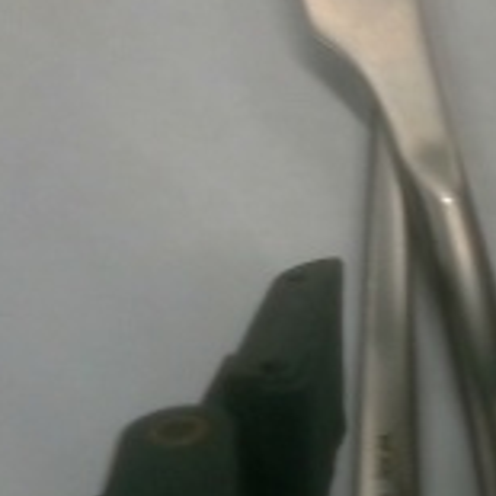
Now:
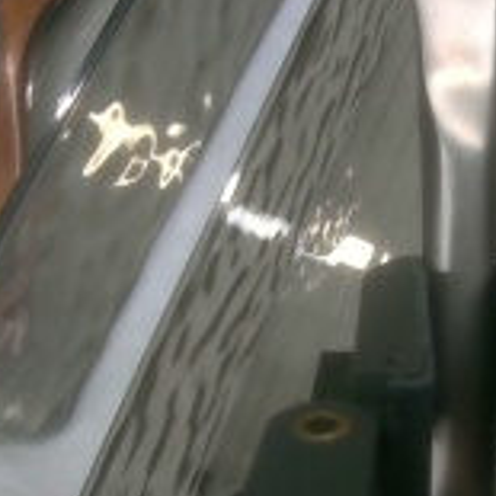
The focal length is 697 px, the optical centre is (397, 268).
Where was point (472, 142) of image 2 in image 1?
moved
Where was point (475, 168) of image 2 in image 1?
moved
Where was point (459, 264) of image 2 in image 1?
moved
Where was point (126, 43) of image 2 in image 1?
out of view
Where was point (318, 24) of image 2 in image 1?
out of view
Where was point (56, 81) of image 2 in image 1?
out of view
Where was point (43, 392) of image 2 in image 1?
out of view
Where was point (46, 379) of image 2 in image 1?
out of view
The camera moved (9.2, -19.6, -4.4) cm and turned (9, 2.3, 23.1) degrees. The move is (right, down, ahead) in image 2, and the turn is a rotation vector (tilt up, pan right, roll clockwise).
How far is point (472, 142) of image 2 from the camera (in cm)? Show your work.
Same point in image 1: it moved, so can't triangulate
Estimated depth: about 8.7 cm
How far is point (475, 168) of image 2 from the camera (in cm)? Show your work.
Same point in image 1: it moved, so can't triangulate
Estimated depth: about 8.7 cm
